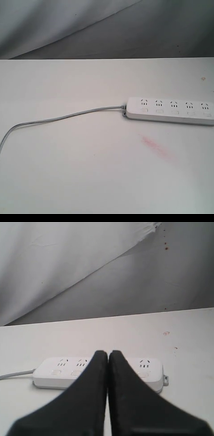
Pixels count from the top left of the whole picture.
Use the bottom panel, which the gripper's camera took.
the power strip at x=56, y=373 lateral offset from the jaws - Left: 9.1 centimeters.
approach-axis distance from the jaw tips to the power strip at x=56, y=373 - 27.3 centimeters.
